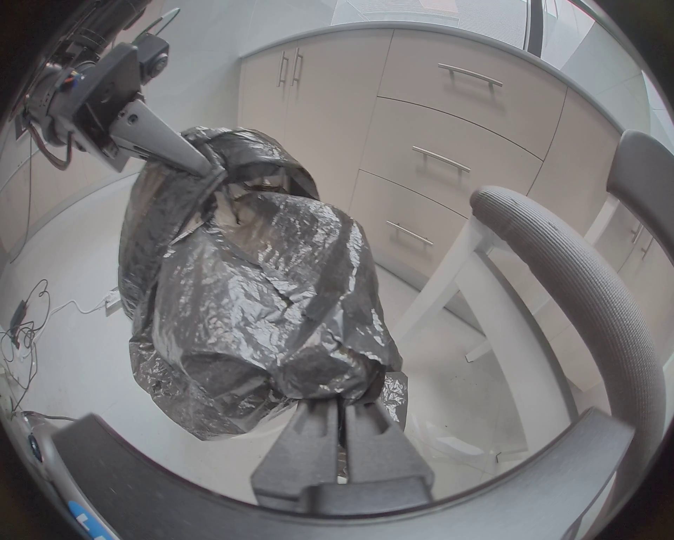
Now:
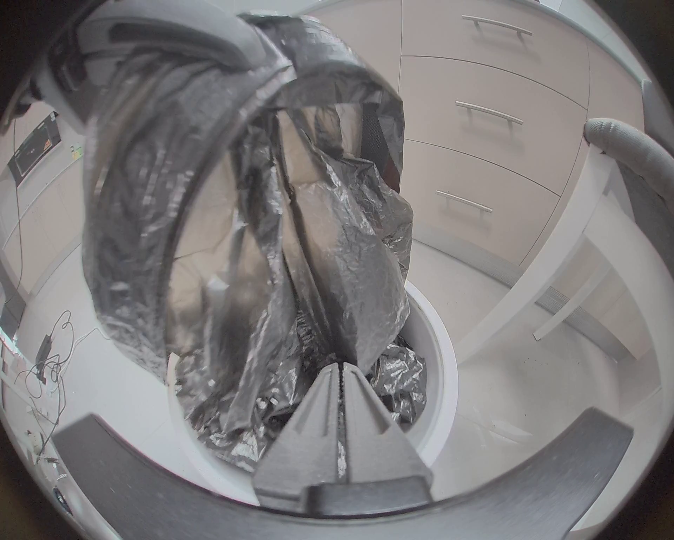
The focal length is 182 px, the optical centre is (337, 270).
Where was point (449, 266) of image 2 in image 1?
[396, 287]
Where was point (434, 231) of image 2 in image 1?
[385, 255]
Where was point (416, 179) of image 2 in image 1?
[373, 209]
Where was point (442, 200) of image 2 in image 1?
[393, 230]
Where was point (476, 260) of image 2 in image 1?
[421, 285]
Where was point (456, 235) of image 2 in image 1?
[402, 261]
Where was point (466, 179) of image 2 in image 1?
[415, 214]
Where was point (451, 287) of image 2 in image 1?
[392, 306]
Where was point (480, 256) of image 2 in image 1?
[424, 282]
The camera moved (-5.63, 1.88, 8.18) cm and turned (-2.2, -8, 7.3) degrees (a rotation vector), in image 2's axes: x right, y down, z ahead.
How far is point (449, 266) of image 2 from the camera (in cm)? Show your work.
Match in image 1: (396, 287)
Lens distortion: too large to triangulate
Estimated depth ≈ 54.0 cm
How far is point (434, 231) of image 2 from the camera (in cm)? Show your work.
Match in image 1: (385, 255)
Lens distortion: too large to triangulate
Estimated depth ≈ 53.5 cm
